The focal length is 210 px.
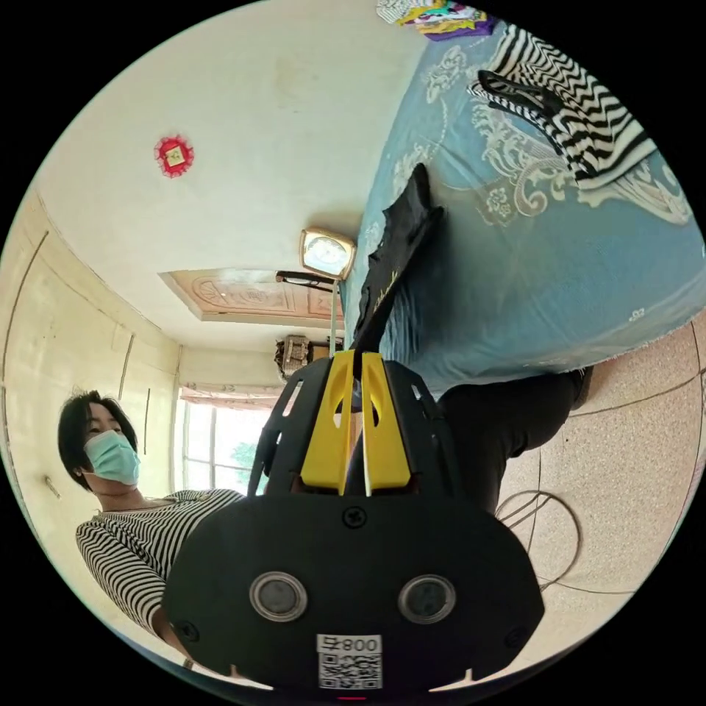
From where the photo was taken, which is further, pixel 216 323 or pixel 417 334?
pixel 216 323

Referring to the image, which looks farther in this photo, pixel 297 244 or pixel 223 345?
pixel 223 345

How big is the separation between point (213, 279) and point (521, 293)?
246.1 cm

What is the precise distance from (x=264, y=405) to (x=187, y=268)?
2559mm

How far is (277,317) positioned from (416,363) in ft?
8.58

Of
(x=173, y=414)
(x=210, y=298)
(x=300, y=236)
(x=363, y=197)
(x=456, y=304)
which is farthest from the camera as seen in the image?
(x=173, y=414)

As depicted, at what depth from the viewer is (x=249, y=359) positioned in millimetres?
3548

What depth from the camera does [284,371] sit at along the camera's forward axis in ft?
9.45

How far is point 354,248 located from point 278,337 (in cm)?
218.6

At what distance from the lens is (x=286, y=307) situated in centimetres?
247.3

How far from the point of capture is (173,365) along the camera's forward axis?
3.08 m

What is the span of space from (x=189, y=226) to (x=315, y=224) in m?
0.98

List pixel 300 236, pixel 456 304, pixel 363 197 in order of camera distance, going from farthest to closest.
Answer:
pixel 300 236 → pixel 363 197 → pixel 456 304

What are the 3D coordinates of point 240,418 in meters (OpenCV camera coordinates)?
(-2.145, 1.127, 3.466)

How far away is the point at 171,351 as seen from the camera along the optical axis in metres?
2.98

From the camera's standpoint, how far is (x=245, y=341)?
3.24m

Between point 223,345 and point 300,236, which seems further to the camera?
point 223,345

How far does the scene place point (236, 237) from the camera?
1253 millimetres

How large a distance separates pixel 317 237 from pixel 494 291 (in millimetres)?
1348

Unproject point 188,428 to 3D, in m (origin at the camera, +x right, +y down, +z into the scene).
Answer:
(-3.325, 1.394, 3.226)

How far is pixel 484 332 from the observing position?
26.5 cm

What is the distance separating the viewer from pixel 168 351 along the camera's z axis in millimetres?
2875

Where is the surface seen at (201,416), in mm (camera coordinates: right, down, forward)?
(-3027, 1140, 3343)
